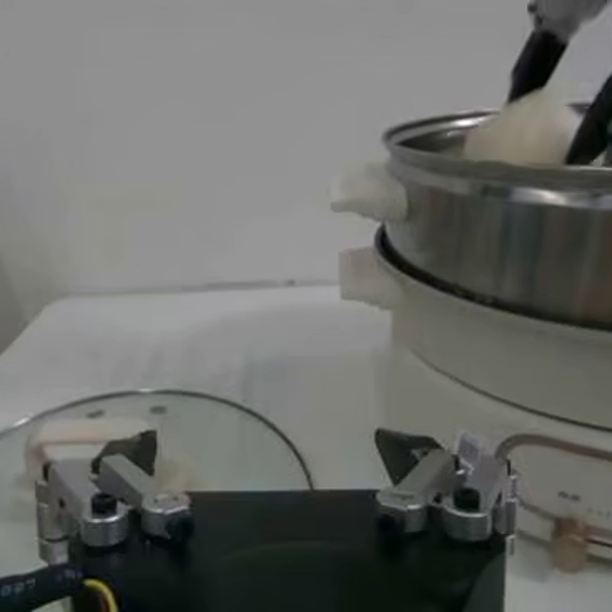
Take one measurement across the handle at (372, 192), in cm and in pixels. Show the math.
True size ~ 4.5 cm
Edge pixels: (331, 192), (404, 192)
Apparent size = 404 - 331 = 73 px
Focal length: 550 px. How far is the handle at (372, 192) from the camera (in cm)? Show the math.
Depth = focal length * true size / apparent size = 550 * 4.5 / 73 = 33.9 cm
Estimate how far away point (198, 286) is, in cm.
73.1
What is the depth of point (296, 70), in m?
0.62
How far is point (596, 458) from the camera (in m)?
0.28
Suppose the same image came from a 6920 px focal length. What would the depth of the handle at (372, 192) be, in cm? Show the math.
Depth = focal length * true size / apparent size = 6920 * 4.5 / 73 = 426.6 cm
